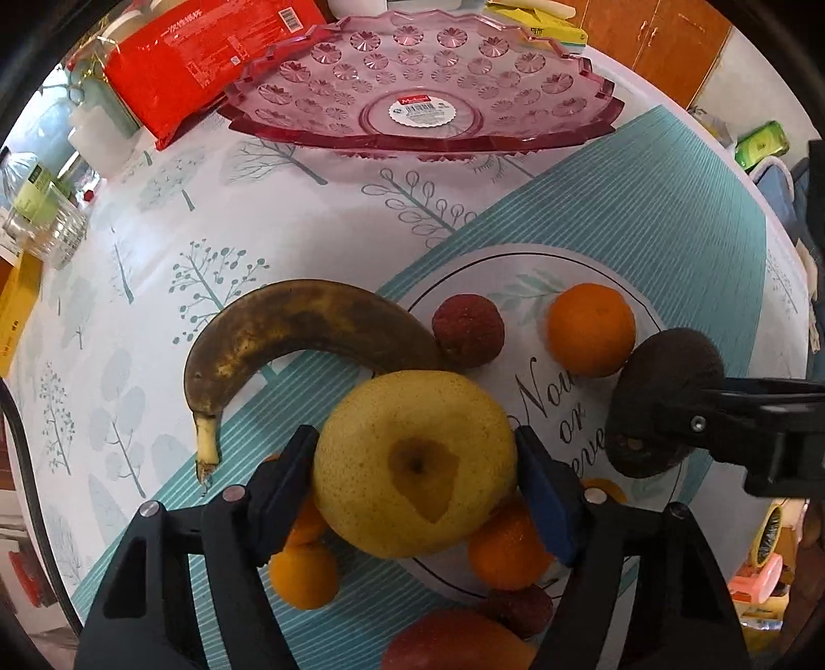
[request] If the dark brown fuzzy fruit at pixel x=468, y=327 and the yellow round fruit at pixel x=416, y=452 were each laid flat in a case, which would need the shorter case, the dark brown fuzzy fruit at pixel x=468, y=327 or the yellow round fruit at pixel x=416, y=452?
Options: the dark brown fuzzy fruit | the yellow round fruit
[reply] the dark brown fuzzy fruit
[request] Suppose a cable pulls the dark brown fuzzy fruit at pixel x=468, y=327 and the yellow round fruit at pixel x=416, y=452 toward the lens at the same speed. Does the dark brown fuzzy fruit at pixel x=468, y=327 arrive first?
Options: no | yes
[reply] no
[request] Which would a tape measure from the camera show a smaller reading for, the dark brown fuzzy fruit at pixel x=468, y=327 or the yellow round fruit at pixel x=416, y=452?
Options: the yellow round fruit | the dark brown fuzzy fruit
[reply] the yellow round fruit
[request] If a gripper carried one of them right in front of its camera, which would leave more of the scene visible, the yellow round fruit at pixel x=416, y=452 or the dark brown fuzzy fruit at pixel x=468, y=327?
Options: the dark brown fuzzy fruit | the yellow round fruit
[reply] the dark brown fuzzy fruit
